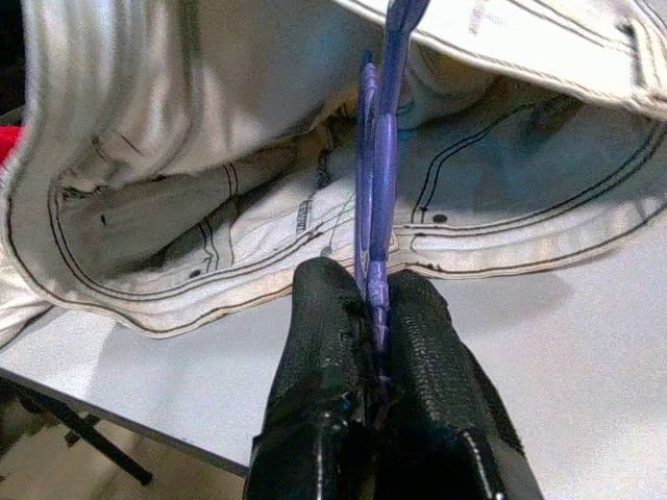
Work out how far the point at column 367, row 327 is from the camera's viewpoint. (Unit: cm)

7.5 centimetres.

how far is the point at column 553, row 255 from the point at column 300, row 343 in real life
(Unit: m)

0.172 metres.

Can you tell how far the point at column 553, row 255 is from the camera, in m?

0.198 metres.

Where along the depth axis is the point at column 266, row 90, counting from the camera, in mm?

237 millimetres.

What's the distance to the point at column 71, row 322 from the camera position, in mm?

268 millimetres.

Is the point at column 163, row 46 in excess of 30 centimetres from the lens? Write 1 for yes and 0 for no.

0

